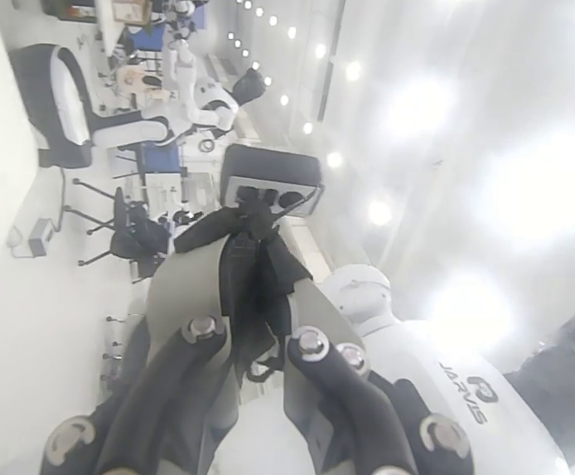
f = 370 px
Q1. camera to the spot at pixel x=2, y=385 distance pls
Report lengths in feet. No need to be exact. Answer in JSON.
A1. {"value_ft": 5}

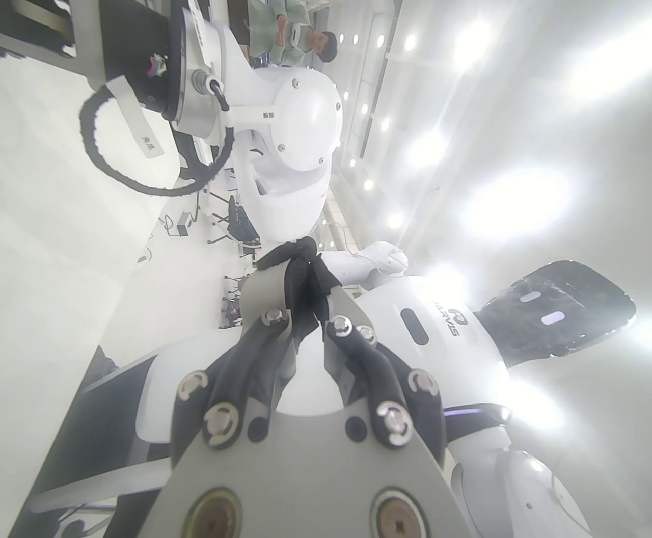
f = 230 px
Q2. camera to the spot at pixel x=509, y=113 distance pls
Report lengths in feet. No need to be exact. Answer in JSON.
A2. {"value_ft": 9}

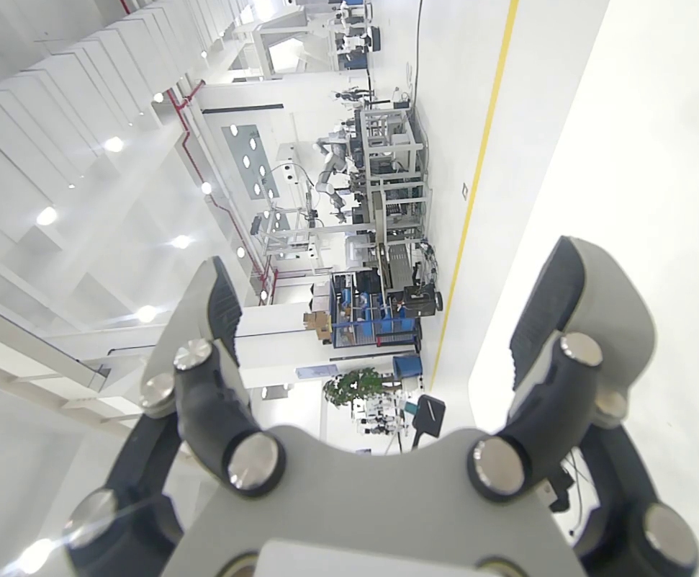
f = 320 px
Q3. camera to the spot at pixel x=128, y=81 distance pls
Report lengths in feet. No need to be exact. Answer in JSON.
A3. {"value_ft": 10}

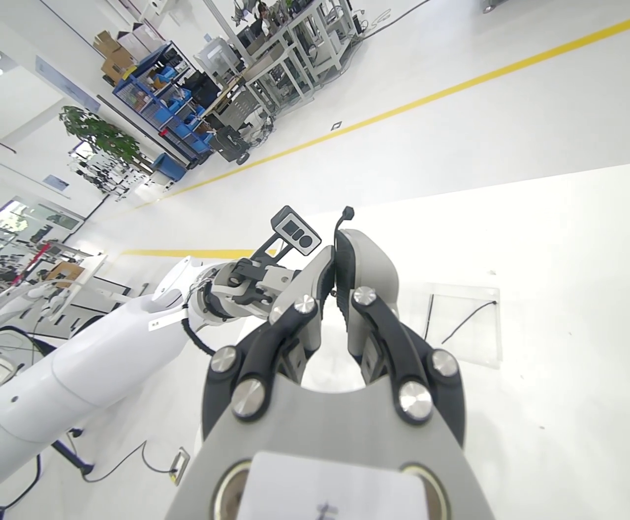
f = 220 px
Q4. camera to the spot at pixel x=125, y=474 distance pls
Report lengths in feet. No need to be exact. Answer in JSON.
A4. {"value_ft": 4}

